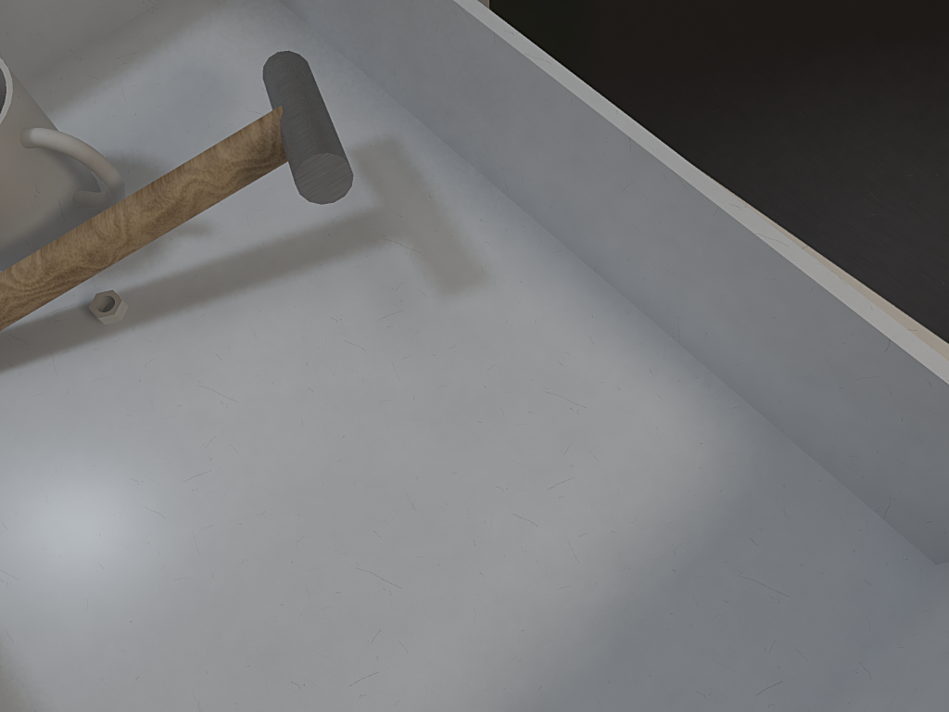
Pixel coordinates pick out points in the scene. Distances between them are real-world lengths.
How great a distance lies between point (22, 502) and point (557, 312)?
0.299 meters

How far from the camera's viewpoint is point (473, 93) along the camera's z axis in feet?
1.304

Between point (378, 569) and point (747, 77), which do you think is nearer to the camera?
point (378, 569)

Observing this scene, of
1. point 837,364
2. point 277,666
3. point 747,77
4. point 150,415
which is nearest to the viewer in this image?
point 837,364

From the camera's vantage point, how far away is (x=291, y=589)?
36.2 cm

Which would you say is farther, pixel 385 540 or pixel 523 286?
pixel 523 286

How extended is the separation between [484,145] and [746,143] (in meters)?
1.288

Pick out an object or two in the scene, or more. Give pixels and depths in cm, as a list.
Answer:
- mug (44,176): 39.3 cm

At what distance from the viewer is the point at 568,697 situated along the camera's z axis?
0.343m

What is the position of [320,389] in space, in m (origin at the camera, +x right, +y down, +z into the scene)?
(-0.084, 0.018, 0.402)

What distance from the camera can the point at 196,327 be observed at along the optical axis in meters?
0.417

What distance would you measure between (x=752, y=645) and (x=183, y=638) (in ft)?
0.891

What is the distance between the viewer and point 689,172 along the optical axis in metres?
0.314

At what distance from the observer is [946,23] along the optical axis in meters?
1.665

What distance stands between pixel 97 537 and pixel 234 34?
0.336m

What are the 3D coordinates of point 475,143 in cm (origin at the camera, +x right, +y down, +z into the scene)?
(0.1, -12.5, 43.4)

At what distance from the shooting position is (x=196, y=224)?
1.453ft

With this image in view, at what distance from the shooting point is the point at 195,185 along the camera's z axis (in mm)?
367
